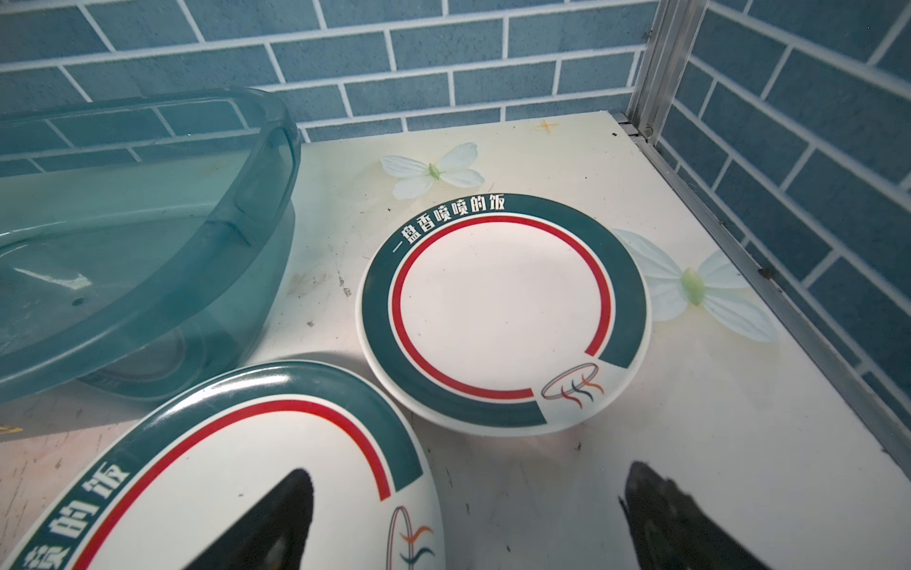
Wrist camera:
Which way across the photo must the top plate near [504, 317] be dragged so that it reaches the lettered plate near [283, 444]? Pick right or left.
[A] right
[B] left
[B]
Up or down in the image: which way must the top plate near [504, 317] move to reach the lettered plate near [283, 444]?
[A] up
[B] down
[B]
Does a forward move of 3.3 inches take the gripper's fingertips past the top plate near [504, 317]?
[A] No
[B] Yes
[A]
Is advancing the gripper 4.9 inches enough to take its fingertips past the lettered plate near [283, 444]?
[A] Yes
[B] No
[A]
